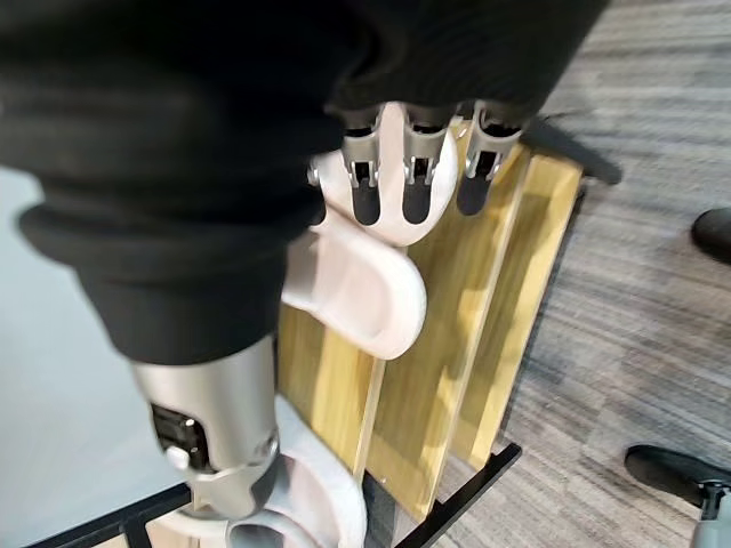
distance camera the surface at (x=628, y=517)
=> roughly 0.557 metres
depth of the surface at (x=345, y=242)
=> roughly 0.288 metres
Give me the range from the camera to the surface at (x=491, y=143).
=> roughly 0.124 metres
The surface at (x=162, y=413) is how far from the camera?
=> roughly 0.073 metres
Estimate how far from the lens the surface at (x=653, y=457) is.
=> roughly 0.516 metres
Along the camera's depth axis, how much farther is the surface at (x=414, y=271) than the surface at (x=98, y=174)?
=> roughly 0.204 metres
